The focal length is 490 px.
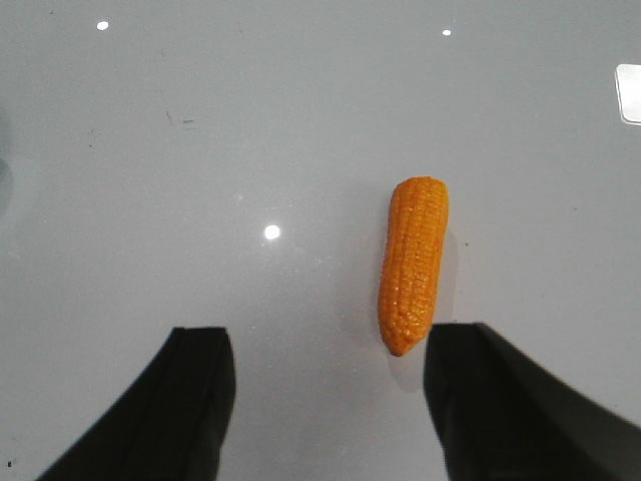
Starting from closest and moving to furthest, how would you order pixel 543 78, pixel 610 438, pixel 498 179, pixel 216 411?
pixel 610 438 → pixel 216 411 → pixel 498 179 → pixel 543 78

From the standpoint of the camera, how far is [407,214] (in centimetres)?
35.8

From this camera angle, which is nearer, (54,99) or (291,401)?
(291,401)

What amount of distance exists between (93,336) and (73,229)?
0.326 ft

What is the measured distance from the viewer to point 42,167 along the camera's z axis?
45.2cm

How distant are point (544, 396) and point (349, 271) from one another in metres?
0.299

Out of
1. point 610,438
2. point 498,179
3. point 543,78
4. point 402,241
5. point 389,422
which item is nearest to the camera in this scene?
point 610,438

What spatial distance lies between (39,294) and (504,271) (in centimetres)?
35.6

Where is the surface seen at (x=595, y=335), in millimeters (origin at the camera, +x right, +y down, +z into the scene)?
(192, 73, 344)

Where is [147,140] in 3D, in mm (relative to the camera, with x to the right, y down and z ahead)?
(-158, -82, 462)

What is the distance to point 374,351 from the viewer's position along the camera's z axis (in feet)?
1.142

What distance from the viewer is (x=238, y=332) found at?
0.360 meters

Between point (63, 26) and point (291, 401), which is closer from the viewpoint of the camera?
point (291, 401)

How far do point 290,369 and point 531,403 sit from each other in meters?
0.277

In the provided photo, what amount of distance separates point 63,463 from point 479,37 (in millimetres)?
531

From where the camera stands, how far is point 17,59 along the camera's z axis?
536 millimetres

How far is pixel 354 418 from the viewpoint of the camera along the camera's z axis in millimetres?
326

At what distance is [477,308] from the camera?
36.0cm

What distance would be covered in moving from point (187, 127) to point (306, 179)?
0.432 feet

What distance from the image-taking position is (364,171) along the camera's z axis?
42.9 cm

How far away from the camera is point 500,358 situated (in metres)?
0.096

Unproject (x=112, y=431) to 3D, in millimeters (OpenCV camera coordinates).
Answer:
(-33, 33, 81)

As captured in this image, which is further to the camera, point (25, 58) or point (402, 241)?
point (25, 58)
